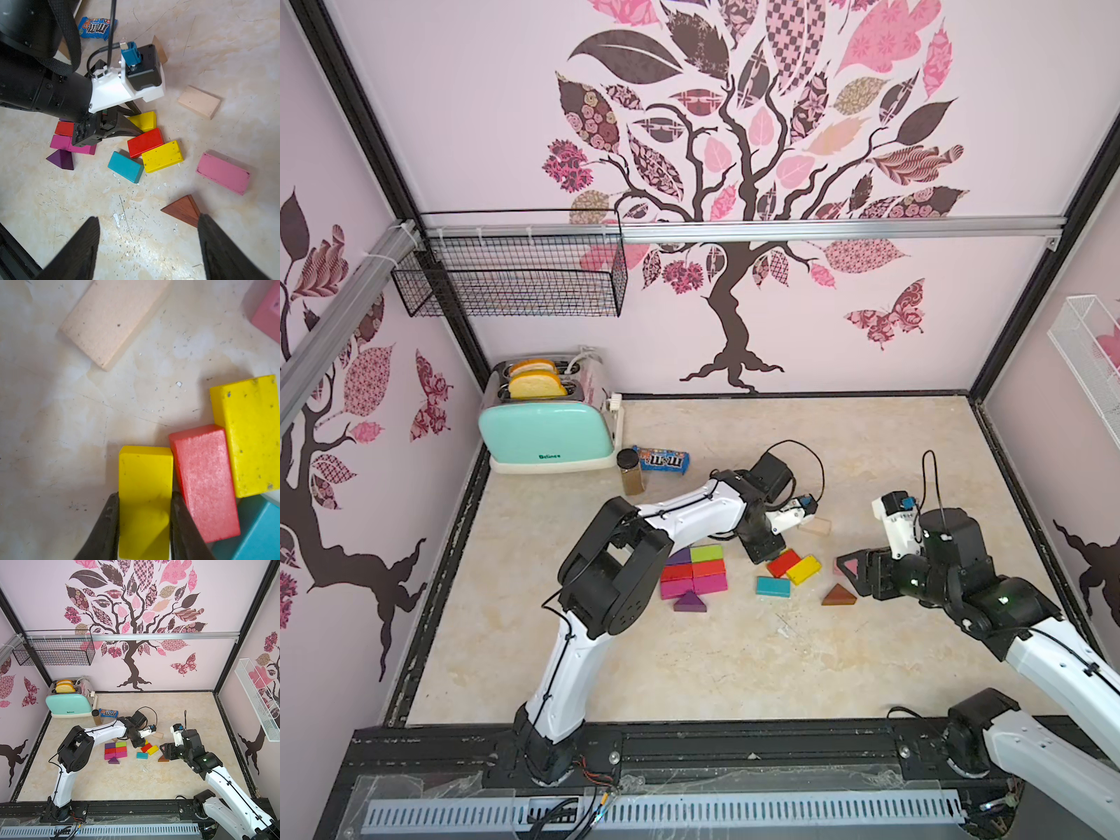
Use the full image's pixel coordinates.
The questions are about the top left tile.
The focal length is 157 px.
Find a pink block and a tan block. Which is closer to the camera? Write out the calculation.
Pink block: at (223, 173), depth ≈ 20.8 cm
Tan block: at (198, 102), depth ≈ 25.0 cm
Depths: 20.8 < 25.0
Closer: pink block
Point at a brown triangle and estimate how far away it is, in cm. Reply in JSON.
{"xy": [184, 210], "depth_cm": 20.0}
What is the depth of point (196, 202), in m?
0.22
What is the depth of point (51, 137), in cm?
38.8
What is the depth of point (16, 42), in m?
0.12
